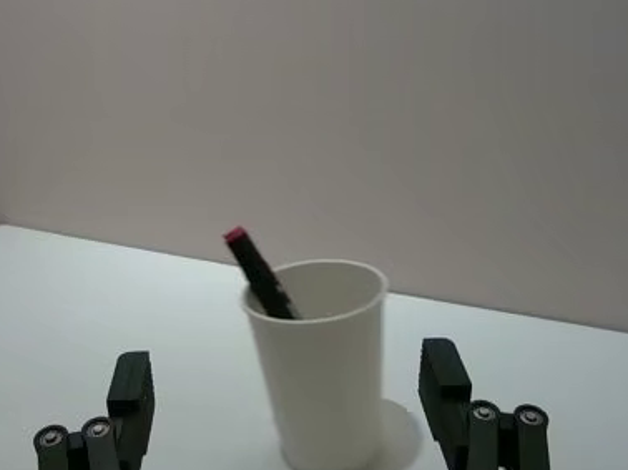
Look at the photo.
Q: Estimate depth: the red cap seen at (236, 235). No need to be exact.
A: 40 cm
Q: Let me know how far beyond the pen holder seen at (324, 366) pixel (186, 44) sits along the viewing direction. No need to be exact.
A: 28 cm
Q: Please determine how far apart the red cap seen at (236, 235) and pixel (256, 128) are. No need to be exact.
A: 27 cm
